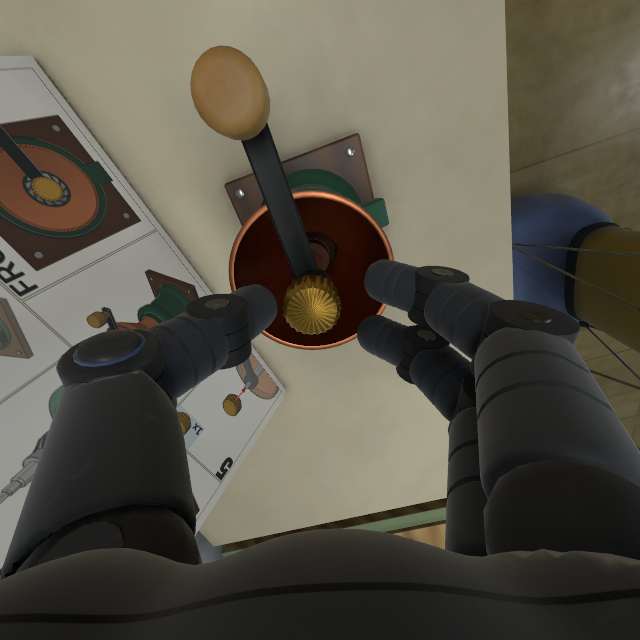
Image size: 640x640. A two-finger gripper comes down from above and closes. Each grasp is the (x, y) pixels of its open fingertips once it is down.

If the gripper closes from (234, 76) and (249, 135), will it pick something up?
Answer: No

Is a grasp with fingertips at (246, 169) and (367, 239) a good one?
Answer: No

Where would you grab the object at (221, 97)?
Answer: [[219, 158], [275, 47]]

